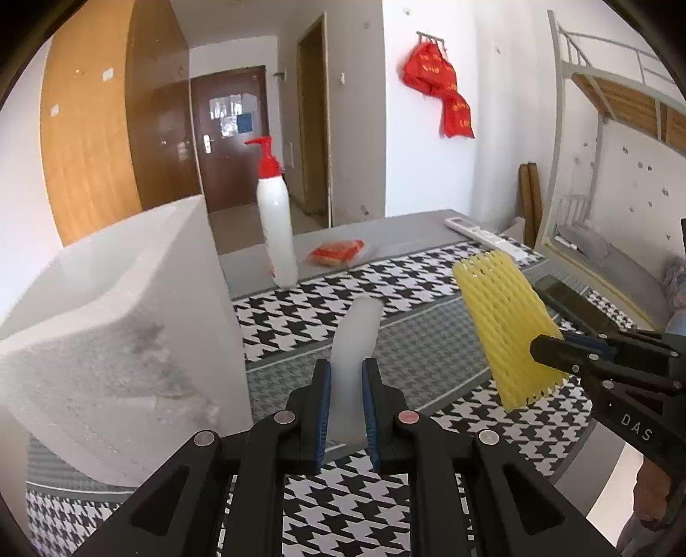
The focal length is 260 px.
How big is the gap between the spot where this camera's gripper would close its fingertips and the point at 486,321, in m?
0.100

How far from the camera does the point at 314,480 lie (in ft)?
0.517

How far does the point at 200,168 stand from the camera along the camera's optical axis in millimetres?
2861

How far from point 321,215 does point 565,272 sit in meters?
2.615

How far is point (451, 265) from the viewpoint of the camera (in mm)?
394

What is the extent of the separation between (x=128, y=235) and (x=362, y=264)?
0.316 metres

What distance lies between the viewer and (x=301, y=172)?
2.643 meters

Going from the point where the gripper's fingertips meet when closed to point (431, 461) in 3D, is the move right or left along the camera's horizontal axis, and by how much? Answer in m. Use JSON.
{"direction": "right", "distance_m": 0.024}

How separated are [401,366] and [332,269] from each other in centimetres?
19.5

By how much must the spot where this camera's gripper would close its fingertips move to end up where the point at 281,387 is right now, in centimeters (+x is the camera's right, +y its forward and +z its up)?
(-5.8, 9.6, -4.7)

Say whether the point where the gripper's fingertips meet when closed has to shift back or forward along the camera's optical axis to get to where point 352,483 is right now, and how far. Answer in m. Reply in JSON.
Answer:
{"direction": "forward", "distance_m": 0.025}

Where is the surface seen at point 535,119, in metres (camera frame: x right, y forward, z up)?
(1.625, 1.412, 1.525)

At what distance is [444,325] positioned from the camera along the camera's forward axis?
28.3cm

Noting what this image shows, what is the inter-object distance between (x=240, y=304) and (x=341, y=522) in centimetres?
27.9

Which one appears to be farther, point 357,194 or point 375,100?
point 357,194

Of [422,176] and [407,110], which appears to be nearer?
[407,110]

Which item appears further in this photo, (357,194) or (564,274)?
(357,194)

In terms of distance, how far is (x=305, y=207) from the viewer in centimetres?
280.8

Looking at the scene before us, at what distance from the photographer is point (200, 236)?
0.541ft

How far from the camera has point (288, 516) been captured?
0.436ft

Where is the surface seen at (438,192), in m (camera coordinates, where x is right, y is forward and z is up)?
(0.579, 1.476, 0.656)

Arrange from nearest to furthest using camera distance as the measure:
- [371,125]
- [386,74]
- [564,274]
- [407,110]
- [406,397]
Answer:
1. [406,397]
2. [564,274]
3. [386,74]
4. [407,110]
5. [371,125]

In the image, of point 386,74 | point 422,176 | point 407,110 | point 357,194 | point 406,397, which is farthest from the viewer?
point 357,194

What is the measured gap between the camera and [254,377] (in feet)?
0.775

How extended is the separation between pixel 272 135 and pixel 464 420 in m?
3.848

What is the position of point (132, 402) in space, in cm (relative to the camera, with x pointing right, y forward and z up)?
(-9.0, 7.8, -4.4)

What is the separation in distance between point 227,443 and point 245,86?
393.4 centimetres
